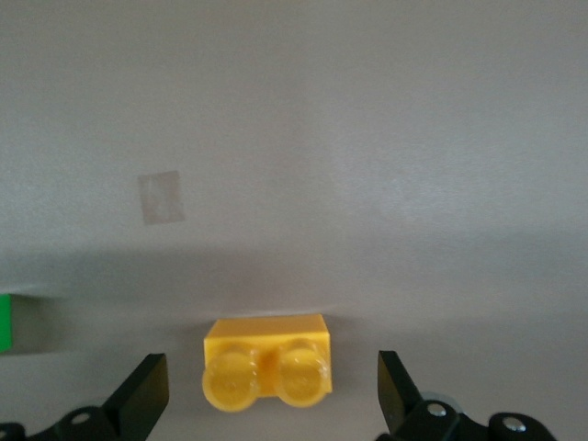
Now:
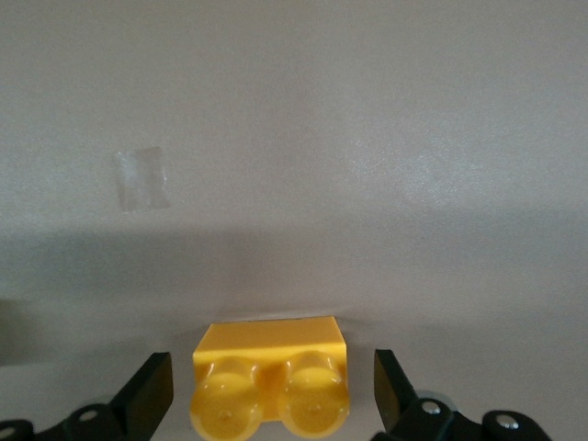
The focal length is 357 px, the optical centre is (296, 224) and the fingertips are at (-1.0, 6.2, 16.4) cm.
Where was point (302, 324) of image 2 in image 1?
[294, 319]
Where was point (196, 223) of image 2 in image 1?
[206, 234]
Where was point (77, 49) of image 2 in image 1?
[111, 90]
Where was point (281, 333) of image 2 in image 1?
[276, 326]
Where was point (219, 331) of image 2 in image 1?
[224, 323]
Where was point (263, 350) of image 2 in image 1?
[261, 338]
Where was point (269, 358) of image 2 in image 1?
[266, 344]
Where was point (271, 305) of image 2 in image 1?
[268, 304]
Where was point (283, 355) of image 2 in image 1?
[277, 341]
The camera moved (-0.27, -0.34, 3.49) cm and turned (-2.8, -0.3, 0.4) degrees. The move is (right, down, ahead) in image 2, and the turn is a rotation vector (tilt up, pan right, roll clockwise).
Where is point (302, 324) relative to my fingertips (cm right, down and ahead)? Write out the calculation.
Match in image 1: (294, 319)
Lens distortion: small
Corrected for the turn = (294, 319) rotated by (2.8, 0.3, -0.4) degrees = (296, 301)
Disparity in y = 301 - 324 = -23 px
Pixels from centre = 301 - 224 = 77 px
Depth = (focal length × move down - pixels from centre × move ahead) / disparity = (357 × (-0.34) - 77 × 3.49) / (-23) = (-121.38 - 268.73) / (-23) = -390.11 / (-23) = 17.0 cm
Right of the camera = (x - centre x) × depth / focal length = (302 - 296) × 17.0 / 357 = 0.3 cm
Down from the camera = (y - centre y) × depth / focal length = (324 - 224) × 17.0 / 357 = 4.8 cm
From the fingertips = (right, down, depth) - fingertips = (0.3, 4.8, 17.0) - (-1.0, 6.2, 16.4) = (1.3, -1.4, 0.6) cm
Would closing now pinch that exact spot? maybe
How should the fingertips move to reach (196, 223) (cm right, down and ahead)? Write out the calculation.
Match in image 1: (206, 234)
Lens distortion: small
Corrected for the turn = (206, 234) rotated by (2.8, 0.3, -0.4) degrees = (208, 217)
Disparity in x = 208 - 196 = 12 px
Pixels from centre = 208 - 296 = -88 px
Depth = (focal length × move right - pixels from centre × move ahead) / disparity = (357 × (-0.27) - (-88) × 3.49) / 12 = (-96.39 - (-307.12)) / 12 = 210.73 / 12 = 17.6 cm
Right of the camera = (x - centre x) × depth / focal length = (196 - 296) × 17.6 / 357 = -4.9 cm
Down from the camera = (y - centre y) × depth / focal length = (223 - 224) × 17.6 / 357 = 0.0 cm
From the fingertips = (right, down, depth) - fingertips = (-4.9, 0.0, 17.6) - (-1.0, 6.2, 16.4) = (-3.9, -6.2, 1.2) cm
Would closing now pinch that exact spot? no
